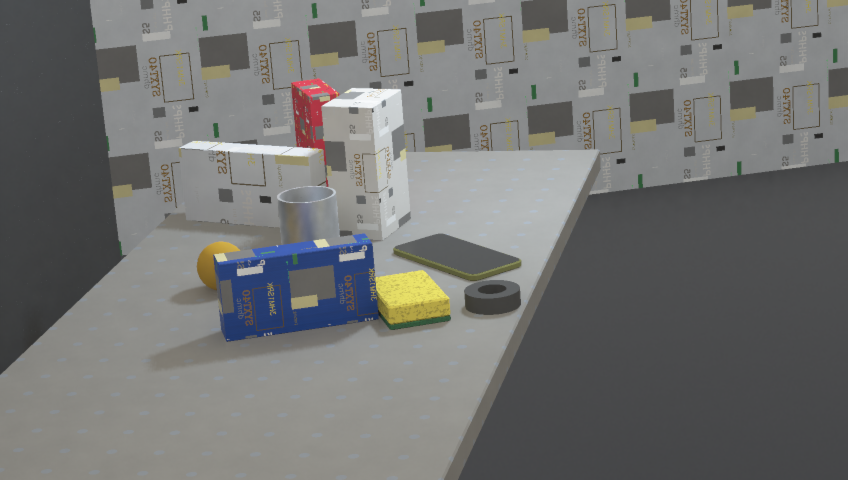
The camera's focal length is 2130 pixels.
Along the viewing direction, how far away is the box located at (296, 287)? around 2.3 m
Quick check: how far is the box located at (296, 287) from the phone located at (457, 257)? around 0.3 m
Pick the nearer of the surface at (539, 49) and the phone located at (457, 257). the phone located at (457, 257)
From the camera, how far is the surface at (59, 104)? around 2.9 m
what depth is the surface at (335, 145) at around 2.6 m
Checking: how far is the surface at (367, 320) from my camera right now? around 2.3 m
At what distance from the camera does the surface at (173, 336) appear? around 2.3 m
